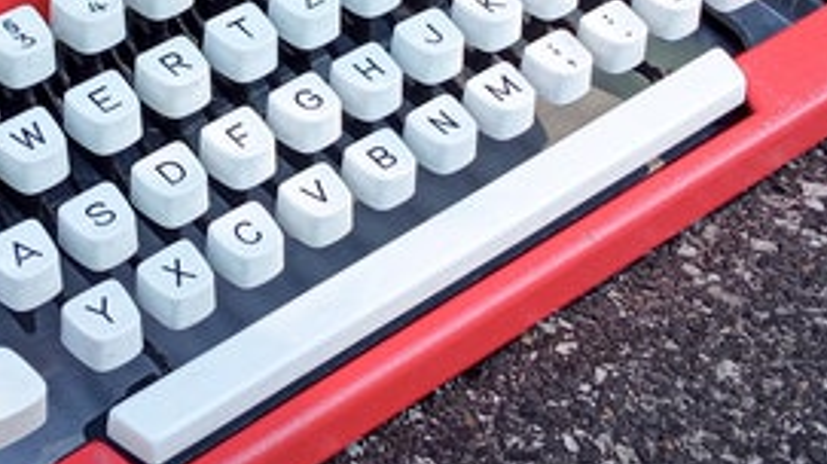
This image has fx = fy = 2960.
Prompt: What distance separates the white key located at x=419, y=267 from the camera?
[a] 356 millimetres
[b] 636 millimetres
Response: b

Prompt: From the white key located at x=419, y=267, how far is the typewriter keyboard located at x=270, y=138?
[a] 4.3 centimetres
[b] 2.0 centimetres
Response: a

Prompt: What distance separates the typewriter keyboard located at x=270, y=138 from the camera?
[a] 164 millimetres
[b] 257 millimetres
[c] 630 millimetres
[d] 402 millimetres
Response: c

